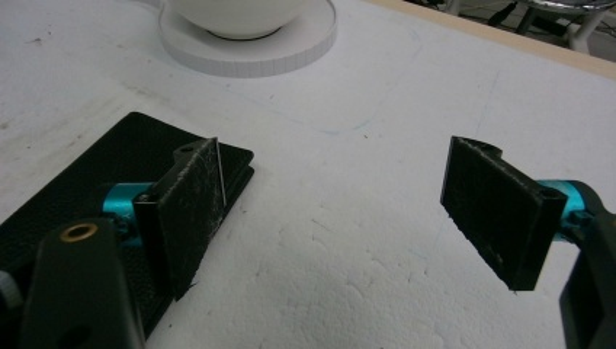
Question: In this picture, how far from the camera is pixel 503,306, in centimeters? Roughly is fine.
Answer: 15

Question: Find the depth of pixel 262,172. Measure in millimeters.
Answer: 200

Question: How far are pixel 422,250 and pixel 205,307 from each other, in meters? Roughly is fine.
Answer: 0.11

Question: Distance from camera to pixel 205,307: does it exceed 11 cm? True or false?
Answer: true

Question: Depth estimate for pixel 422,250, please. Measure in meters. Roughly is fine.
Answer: 0.17

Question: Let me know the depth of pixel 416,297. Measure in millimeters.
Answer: 156

